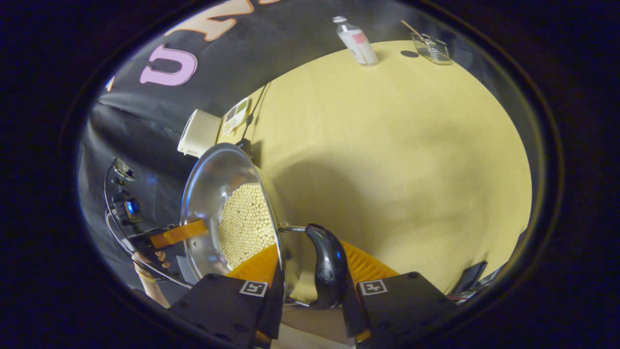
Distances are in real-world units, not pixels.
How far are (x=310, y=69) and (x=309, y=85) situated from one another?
0.102 meters

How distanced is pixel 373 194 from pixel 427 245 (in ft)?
0.460

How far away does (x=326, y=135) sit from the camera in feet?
1.016

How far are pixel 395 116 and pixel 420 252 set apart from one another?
274mm

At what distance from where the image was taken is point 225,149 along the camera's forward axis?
0.185 metres

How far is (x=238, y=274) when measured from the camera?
0.250ft

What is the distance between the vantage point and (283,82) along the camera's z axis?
0.446 m

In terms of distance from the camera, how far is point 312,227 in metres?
0.098

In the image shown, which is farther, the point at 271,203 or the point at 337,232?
the point at 337,232

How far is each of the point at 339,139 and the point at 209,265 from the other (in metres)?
0.384

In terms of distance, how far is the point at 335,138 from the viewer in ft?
0.967

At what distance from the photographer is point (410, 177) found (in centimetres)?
21.0

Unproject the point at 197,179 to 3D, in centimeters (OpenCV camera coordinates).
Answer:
(-20.7, 0.1, 23.0)

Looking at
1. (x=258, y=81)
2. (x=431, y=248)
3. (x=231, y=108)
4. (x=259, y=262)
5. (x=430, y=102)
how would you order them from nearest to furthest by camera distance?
1. (x=259, y=262)
2. (x=431, y=248)
3. (x=430, y=102)
4. (x=258, y=81)
5. (x=231, y=108)

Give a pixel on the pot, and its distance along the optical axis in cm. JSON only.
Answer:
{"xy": [213, 183], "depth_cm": 24.0}

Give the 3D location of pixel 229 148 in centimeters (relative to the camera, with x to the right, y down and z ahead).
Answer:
(-10.3, -4.3, 17.6)

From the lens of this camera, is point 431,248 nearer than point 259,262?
No

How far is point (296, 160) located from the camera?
337 mm
